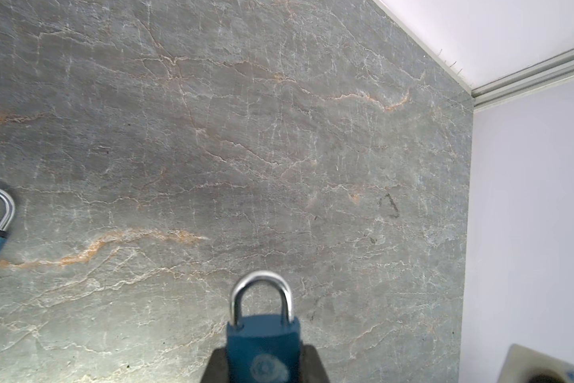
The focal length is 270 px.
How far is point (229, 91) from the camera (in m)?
0.30
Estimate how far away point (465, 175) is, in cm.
53.3
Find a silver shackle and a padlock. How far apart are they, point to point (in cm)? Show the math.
Silver shackle: at (272, 279), depth ≈ 8.6 cm
Padlock: at (262, 337), depth ≈ 8.4 cm
Offset across the image ≈ 1.7 cm
Depth offset = 8.6 - 8.4 = 0.2 cm
Straight-line distance = √(offset across the image² + depth offset²) = √(1.7² + 0.2²) = 1.7 cm
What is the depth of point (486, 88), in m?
0.58
